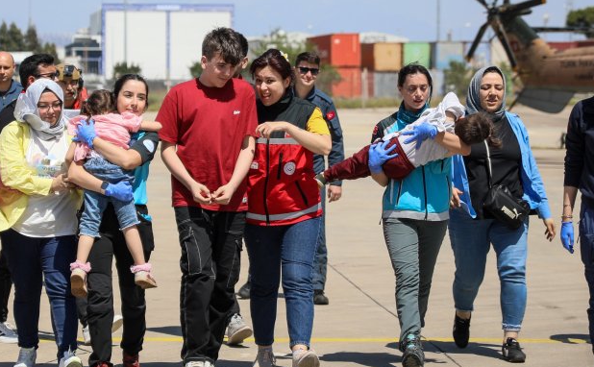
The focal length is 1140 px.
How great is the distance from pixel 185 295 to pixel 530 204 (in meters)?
2.45

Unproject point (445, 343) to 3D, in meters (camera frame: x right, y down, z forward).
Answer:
(1.04, 1.13, 8.09)

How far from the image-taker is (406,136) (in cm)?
707

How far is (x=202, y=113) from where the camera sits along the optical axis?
666 centimetres

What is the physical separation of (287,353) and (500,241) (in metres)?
1.61

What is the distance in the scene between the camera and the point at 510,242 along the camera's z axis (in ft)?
25.1

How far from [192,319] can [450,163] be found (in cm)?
192

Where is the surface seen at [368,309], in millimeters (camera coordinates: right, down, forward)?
(586, 1036, 9396)

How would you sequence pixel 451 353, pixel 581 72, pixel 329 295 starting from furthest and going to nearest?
pixel 581 72 → pixel 329 295 → pixel 451 353

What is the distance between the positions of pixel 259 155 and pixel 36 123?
1336 millimetres

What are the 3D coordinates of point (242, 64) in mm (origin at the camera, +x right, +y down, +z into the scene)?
(-323, -706, 6779)

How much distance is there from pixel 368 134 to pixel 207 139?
33.8 metres

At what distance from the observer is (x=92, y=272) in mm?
6530

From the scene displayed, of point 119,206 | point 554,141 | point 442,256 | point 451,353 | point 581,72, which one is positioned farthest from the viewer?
point 554,141

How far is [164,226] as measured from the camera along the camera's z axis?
14530mm

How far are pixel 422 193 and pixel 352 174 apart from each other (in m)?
0.46

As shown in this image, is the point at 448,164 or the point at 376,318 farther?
the point at 376,318

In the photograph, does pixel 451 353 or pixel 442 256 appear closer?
pixel 451 353

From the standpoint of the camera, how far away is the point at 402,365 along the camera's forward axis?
23.4 ft

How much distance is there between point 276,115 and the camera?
275 inches

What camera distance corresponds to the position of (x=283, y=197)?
684 cm

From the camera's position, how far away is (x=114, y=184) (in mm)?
6478

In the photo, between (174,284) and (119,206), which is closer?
(119,206)
